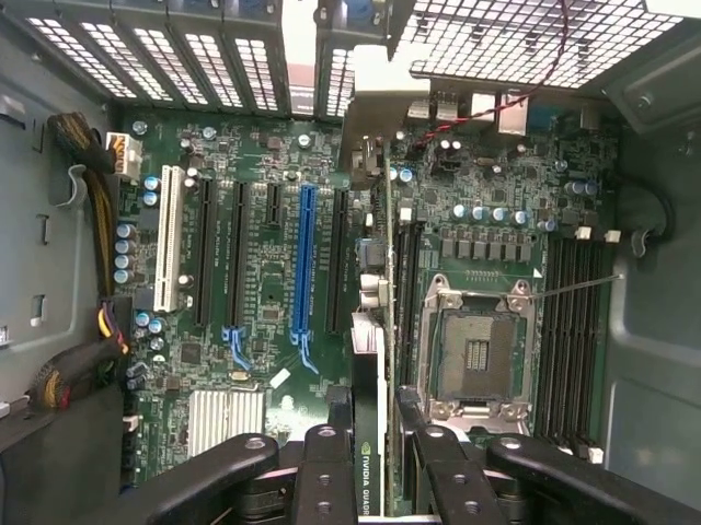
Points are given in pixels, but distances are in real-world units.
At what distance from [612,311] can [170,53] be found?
30.3 cm

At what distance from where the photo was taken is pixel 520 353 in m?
0.284

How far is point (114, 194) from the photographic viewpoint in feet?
0.837

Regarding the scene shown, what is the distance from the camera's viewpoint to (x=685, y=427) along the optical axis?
0.230 m

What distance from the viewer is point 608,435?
0.285 metres

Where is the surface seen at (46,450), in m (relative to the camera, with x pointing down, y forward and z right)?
(0.074, 0.173, -0.123)

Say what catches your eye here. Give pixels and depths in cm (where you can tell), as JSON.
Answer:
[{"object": "processor socket", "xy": [472, 351], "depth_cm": 28.1}, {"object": "silver bracket", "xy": [367, 104]}, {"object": "finned heatsink", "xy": [228, 420], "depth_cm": 26.4}, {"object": "graphics card", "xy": [371, 471]}, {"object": "motherboard", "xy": [275, 388], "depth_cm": 27.0}]

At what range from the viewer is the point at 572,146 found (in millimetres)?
287

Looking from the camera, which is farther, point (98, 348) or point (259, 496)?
point (98, 348)

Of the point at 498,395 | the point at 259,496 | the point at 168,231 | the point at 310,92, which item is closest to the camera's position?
the point at 259,496

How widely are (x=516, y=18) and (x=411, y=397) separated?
16.3 centimetres

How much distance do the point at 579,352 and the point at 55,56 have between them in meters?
0.340

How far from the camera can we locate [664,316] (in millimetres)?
249

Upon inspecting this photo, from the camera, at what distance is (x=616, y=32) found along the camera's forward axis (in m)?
0.186

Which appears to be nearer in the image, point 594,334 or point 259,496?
point 259,496

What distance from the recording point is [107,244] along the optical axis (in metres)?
0.250

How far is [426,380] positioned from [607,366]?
0.125 meters

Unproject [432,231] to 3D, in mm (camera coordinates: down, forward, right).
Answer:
(-24, 278, 53)
